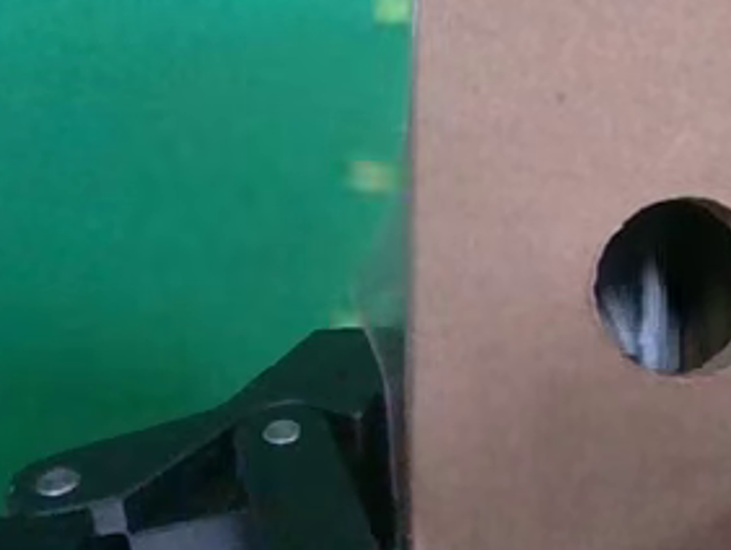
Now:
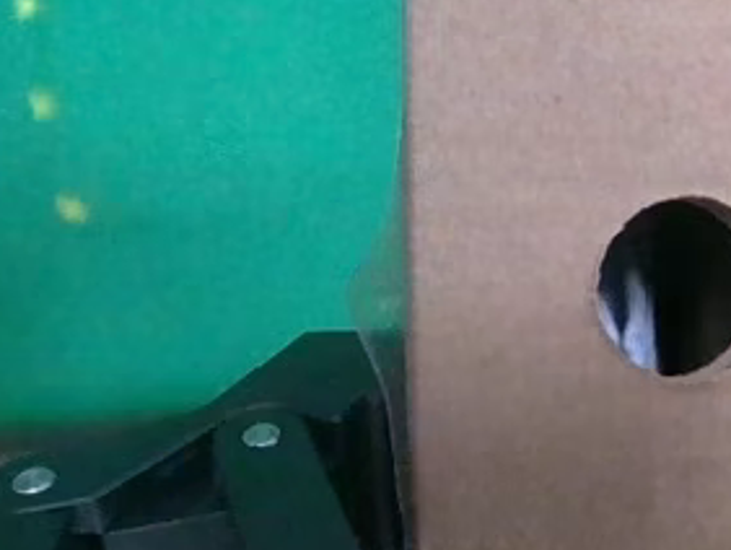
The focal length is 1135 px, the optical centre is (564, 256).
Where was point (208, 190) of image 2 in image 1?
hidden
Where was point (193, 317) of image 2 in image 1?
out of view
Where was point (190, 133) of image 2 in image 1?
hidden
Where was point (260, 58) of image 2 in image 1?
out of view
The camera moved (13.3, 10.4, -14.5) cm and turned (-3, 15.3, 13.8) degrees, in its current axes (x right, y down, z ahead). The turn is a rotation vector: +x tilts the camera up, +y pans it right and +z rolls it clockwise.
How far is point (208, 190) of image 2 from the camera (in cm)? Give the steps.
Match in image 1: hidden, so can't triangulate
Depth by eye ~ 55.9 cm
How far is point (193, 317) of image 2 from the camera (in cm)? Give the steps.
Match in image 1: out of view, so can't triangulate
Depth by eye ~ 55.5 cm
